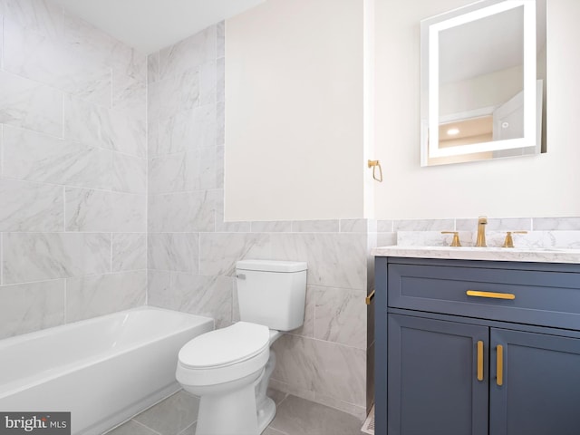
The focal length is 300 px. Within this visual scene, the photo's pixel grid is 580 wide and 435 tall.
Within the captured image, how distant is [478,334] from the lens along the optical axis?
1086 mm

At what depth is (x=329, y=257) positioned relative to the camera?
5.62 ft

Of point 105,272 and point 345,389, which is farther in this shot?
point 105,272

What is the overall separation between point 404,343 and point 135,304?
2.09 meters

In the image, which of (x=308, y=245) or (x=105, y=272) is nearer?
(x=308, y=245)

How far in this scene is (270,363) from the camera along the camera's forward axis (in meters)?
1.73

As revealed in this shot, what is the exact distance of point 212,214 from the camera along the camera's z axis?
7.18 feet

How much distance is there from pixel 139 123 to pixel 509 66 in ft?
8.28

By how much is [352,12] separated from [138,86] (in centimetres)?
177

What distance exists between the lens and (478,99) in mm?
1609

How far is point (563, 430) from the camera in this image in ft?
3.19

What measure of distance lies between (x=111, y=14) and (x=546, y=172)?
2.76m

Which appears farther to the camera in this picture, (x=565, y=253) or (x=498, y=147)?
(x=498, y=147)

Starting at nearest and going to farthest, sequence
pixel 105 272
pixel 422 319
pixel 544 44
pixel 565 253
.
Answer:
1. pixel 565 253
2. pixel 422 319
3. pixel 544 44
4. pixel 105 272

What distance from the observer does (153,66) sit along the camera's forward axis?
2508mm

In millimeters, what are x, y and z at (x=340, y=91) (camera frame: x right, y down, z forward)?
(284, -715, 1715)

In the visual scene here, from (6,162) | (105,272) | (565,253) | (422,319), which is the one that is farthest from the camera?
(105,272)

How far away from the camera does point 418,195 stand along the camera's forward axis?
174 centimetres

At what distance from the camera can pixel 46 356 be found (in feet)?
5.84

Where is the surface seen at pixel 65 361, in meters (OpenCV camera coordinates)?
(-1.37, 0.88, 1.85)

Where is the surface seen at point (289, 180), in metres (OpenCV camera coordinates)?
(0.00, -0.23, 1.88)

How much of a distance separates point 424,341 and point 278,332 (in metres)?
0.81

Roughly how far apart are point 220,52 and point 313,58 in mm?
781
